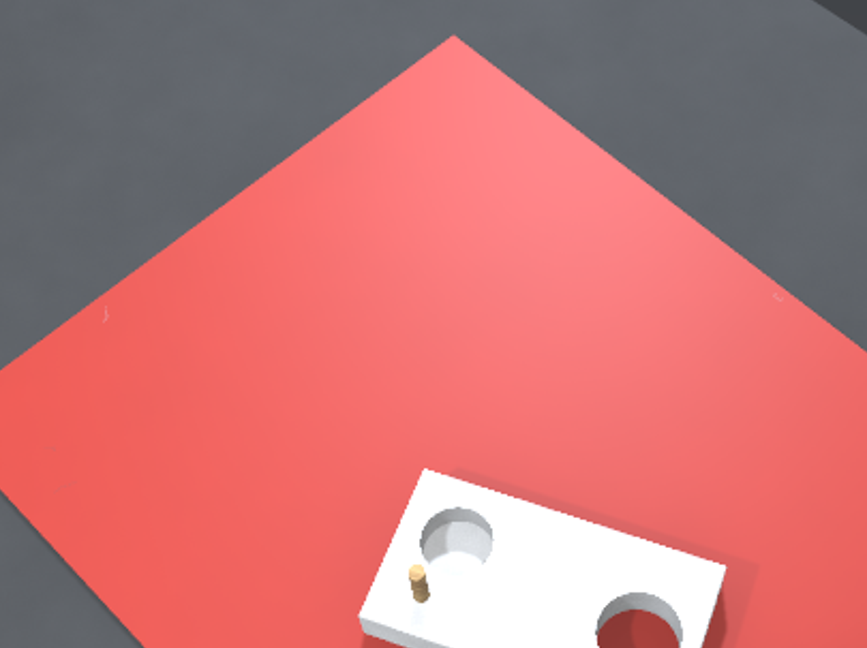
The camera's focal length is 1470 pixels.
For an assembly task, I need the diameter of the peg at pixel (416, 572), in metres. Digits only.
0.007
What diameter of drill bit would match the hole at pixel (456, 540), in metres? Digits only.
0.030
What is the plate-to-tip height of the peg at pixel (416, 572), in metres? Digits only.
0.024
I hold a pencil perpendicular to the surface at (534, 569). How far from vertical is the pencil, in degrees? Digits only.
0
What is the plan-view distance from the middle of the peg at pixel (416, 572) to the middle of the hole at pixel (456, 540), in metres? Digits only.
0.027
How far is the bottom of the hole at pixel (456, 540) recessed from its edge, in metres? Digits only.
0.014
